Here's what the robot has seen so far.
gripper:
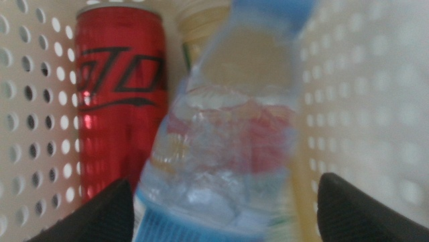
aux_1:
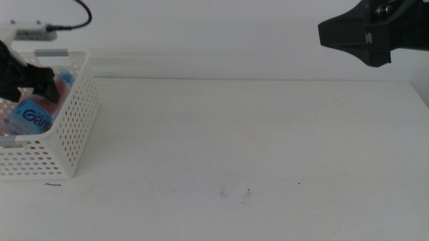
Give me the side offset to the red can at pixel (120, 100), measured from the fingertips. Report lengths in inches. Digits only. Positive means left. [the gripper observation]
+2.4

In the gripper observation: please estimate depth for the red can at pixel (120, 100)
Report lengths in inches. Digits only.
7.3

